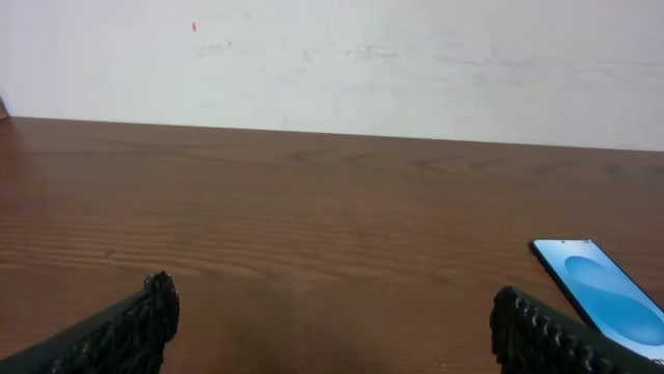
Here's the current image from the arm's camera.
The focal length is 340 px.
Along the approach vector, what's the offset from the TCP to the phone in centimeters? 15.0 cm ahead.
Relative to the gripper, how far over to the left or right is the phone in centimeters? Looks like 25.0 cm to the right.
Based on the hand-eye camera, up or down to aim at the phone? Needs to go down.
